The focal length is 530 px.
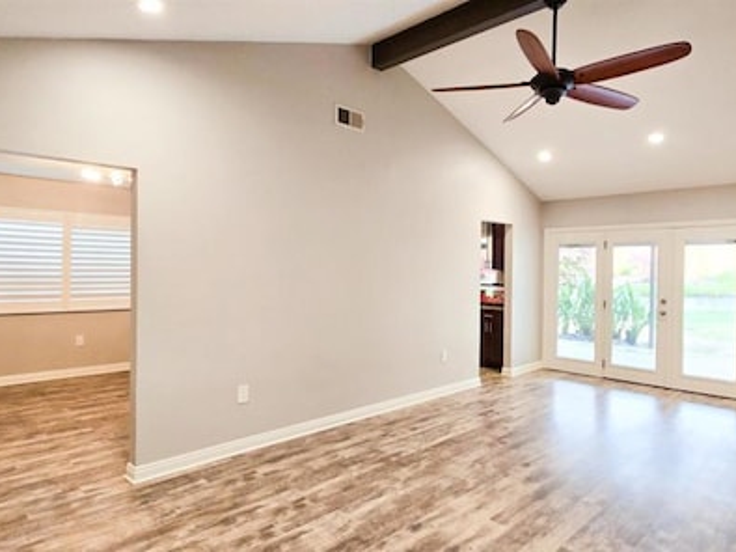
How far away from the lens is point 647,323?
627 cm

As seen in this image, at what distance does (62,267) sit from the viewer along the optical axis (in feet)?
22.0

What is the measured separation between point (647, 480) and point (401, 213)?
10.0ft

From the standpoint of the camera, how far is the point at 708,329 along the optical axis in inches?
229

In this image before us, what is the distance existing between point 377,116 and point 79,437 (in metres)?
3.72

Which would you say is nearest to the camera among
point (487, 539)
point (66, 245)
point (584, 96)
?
point (487, 539)

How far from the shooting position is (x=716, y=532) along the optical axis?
2742 mm

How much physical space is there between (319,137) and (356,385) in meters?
2.21

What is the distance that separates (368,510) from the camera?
3058 millimetres

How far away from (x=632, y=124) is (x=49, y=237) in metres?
6.59

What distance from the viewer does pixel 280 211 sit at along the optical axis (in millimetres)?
4257

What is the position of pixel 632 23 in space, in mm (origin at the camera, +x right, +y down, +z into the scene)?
(1920, -1827, 3764)

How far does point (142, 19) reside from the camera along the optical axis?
312cm

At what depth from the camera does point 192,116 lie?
12.4 feet

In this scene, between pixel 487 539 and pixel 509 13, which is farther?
pixel 509 13

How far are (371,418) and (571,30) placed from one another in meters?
3.62

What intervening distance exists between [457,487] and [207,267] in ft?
7.40

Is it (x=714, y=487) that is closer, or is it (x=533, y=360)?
(x=714, y=487)

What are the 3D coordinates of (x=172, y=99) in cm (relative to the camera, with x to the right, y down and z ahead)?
(-131, -118, 366)

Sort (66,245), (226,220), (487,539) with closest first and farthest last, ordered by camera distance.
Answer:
1. (487,539)
2. (226,220)
3. (66,245)

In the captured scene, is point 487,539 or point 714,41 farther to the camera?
point 714,41

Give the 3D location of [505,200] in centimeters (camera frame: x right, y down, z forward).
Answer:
(171, -93, 648)

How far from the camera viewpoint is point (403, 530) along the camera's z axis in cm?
282
